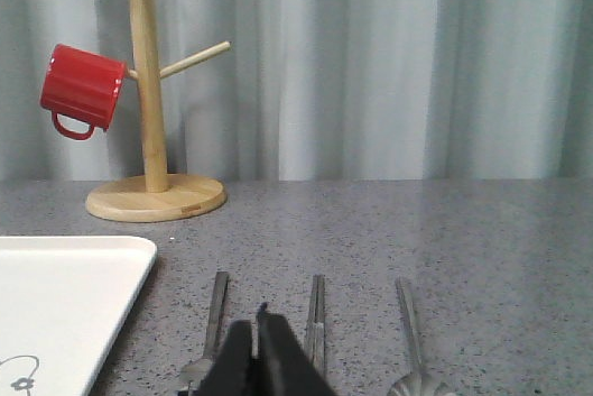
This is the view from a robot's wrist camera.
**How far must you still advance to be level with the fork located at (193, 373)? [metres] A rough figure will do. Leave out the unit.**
0.14

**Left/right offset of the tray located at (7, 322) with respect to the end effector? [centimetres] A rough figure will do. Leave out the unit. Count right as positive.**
-16

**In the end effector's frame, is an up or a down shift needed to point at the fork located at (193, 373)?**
down

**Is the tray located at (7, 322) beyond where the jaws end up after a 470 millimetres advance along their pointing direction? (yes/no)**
No.

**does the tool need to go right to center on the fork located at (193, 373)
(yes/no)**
No.

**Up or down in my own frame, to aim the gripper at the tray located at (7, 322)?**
down

